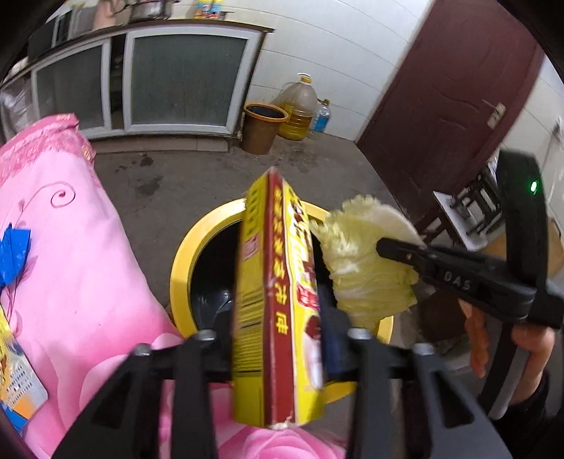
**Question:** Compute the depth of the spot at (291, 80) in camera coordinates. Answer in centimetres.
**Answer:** 129.2

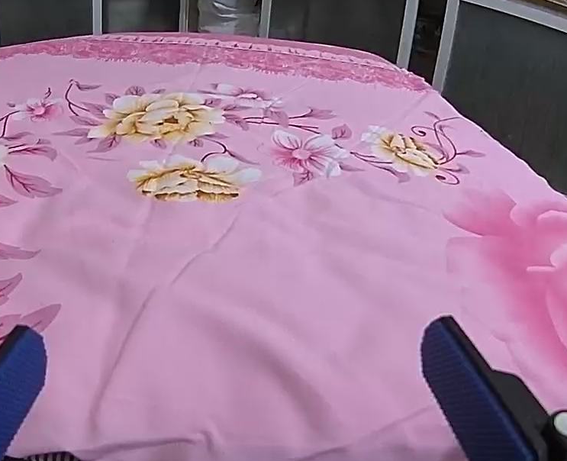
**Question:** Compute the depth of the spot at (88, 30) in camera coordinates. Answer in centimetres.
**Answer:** 154.7

